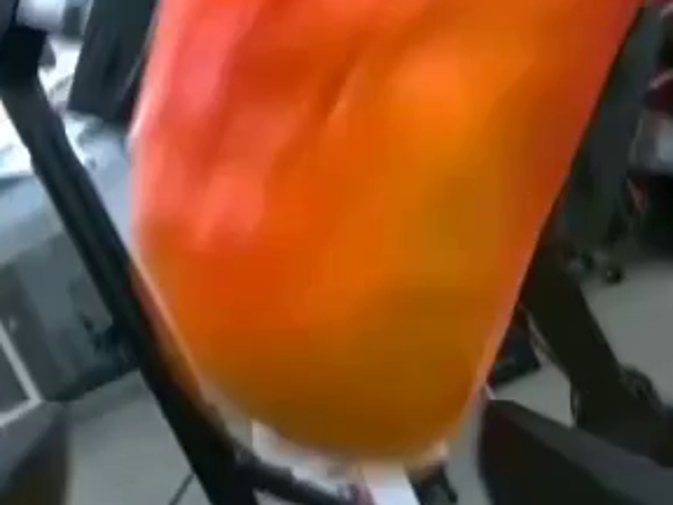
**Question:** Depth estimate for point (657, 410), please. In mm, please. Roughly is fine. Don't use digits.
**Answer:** seven hundred three millimetres

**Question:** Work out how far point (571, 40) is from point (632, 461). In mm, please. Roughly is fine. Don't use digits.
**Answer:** fifty millimetres

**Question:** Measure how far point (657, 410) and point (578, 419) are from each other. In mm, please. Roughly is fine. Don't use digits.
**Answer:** seventy-one millimetres

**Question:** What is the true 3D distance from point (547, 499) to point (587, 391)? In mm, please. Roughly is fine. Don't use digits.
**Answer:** six hundred sixteen millimetres

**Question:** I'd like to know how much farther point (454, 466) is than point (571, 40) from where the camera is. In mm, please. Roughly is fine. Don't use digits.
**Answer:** two thousand eight hundred ninety-seven millimetres

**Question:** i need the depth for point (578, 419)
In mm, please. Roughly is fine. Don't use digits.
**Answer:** six hundred eighty-seven millimetres

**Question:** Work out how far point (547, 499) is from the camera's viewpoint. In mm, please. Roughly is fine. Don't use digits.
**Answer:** ninety-two millimetres

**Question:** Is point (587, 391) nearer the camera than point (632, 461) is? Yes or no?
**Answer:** no

